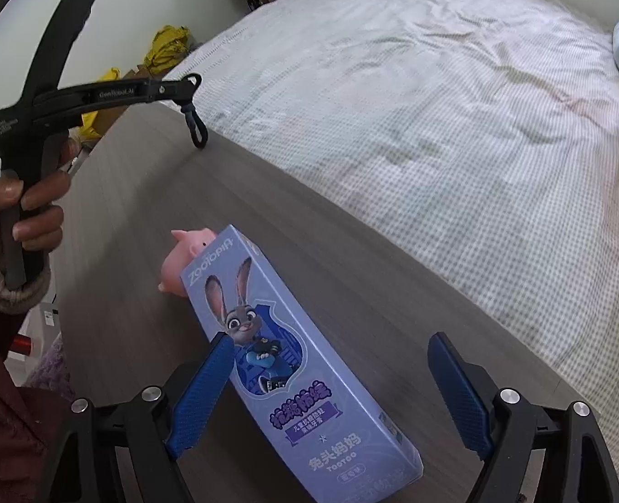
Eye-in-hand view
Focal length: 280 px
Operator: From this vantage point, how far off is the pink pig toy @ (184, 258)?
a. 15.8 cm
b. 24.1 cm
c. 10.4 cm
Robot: a
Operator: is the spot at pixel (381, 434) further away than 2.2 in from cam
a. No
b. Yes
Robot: b
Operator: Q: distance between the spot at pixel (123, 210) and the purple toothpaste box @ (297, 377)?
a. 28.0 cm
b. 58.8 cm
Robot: a
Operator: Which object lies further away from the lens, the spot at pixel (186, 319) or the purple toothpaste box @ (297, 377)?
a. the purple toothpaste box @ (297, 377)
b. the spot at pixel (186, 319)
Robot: b
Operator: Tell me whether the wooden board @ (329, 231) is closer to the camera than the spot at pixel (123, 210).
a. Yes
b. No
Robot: a
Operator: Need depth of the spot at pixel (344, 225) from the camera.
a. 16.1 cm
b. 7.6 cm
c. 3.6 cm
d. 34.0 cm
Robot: a
